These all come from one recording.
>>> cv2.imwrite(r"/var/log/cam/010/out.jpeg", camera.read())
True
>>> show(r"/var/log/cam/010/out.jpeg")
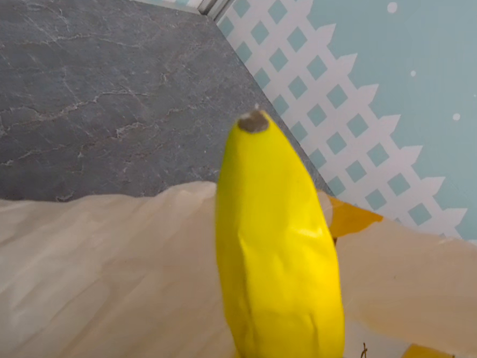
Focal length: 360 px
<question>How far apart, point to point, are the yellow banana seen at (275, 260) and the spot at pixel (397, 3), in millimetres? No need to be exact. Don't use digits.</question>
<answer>five hundred eighty-six millimetres</answer>
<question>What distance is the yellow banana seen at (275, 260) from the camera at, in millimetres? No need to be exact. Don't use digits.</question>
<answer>seventy-five millimetres</answer>
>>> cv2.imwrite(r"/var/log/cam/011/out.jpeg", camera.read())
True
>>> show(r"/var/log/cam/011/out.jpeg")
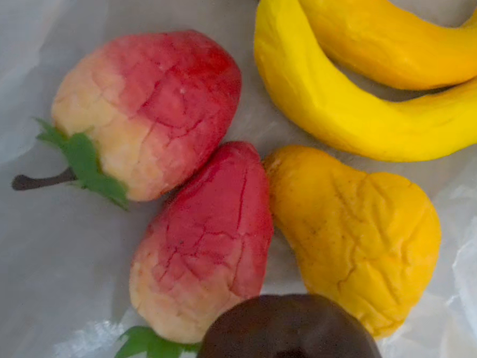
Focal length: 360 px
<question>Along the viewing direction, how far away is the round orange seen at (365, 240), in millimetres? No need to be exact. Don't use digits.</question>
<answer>one hundred thirty-one millimetres</answer>
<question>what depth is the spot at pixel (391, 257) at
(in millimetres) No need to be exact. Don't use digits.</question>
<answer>one hundred twenty-seven millimetres</answer>
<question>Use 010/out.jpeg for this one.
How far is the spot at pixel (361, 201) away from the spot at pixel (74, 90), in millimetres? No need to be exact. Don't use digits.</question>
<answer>four hundred eighty-three millimetres</answer>
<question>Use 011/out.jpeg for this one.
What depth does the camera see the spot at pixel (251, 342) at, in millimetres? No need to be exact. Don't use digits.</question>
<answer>seventy-nine millimetres</answer>
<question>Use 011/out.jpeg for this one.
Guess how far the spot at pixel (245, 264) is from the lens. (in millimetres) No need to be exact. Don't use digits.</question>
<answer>one hundred twenty-nine millimetres</answer>
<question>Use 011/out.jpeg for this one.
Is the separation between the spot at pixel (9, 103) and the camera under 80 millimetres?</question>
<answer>no</answer>
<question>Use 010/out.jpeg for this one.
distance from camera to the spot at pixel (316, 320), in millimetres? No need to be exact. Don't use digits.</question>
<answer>seventy-eight millimetres</answer>
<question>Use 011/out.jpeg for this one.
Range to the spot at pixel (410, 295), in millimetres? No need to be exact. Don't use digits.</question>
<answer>one hundred twenty-nine millimetres</answer>
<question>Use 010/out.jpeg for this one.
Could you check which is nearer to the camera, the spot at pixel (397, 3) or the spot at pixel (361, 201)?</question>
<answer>the spot at pixel (397, 3)</answer>
